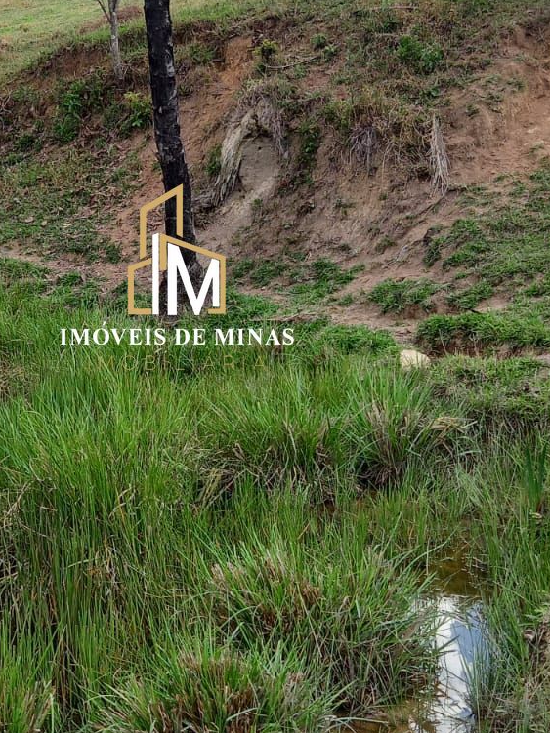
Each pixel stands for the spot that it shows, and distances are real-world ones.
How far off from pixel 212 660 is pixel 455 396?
3.75 m

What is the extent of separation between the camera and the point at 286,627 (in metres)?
4.35

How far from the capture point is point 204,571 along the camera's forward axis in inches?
184

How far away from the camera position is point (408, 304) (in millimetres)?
9788

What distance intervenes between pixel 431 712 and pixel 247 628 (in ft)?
2.81

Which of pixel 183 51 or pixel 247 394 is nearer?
pixel 247 394

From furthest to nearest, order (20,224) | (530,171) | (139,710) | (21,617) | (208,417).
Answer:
(20,224)
(530,171)
(208,417)
(21,617)
(139,710)

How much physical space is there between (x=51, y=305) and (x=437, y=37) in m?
6.88

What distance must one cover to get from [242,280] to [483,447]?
5685 mm

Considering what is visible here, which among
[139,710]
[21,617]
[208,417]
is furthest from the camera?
[208,417]

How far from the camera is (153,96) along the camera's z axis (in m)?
9.36

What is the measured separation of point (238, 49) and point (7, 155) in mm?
4706

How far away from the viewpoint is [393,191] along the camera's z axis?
11.8 meters

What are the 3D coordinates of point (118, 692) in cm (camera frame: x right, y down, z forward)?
(-64, 131, 387)

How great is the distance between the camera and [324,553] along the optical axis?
4.76 m

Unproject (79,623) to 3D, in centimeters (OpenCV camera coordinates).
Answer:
(-96, 124, 463)

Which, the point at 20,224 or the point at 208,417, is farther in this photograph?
the point at 20,224

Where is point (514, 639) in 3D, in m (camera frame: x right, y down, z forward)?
(1.02, 1.17, 4.32)

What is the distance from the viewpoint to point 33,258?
42.9 feet

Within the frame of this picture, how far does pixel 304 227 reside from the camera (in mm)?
12239

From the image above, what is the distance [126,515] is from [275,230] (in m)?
7.69

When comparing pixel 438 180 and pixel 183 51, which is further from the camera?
pixel 183 51

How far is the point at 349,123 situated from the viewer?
12.6 metres
